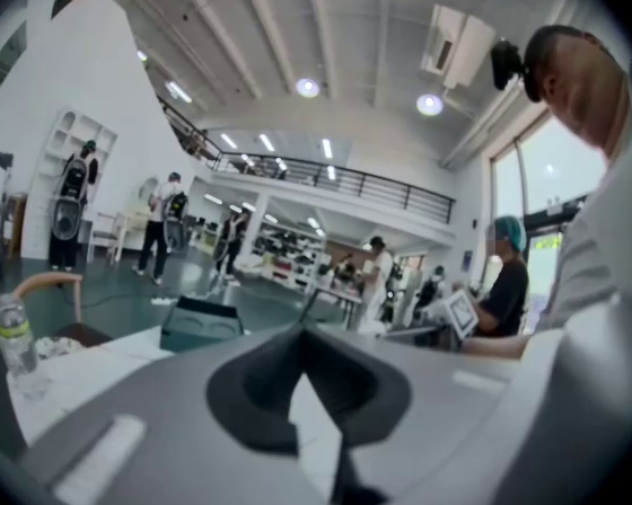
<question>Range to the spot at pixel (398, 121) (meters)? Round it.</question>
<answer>4.1</answer>
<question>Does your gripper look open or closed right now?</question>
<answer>It looks closed, with the dark fingers appearing to meet at their tips.</answer>
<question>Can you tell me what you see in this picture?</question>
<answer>I see a large, bright indoor space with a green floor and an upper level with a railing, where several people are standing around, some wearing gear on their backs.</answer>
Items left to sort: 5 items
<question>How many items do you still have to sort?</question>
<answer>5 items</answer>
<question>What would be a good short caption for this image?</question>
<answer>People in a bright, high-ceilinged workspace</answer>
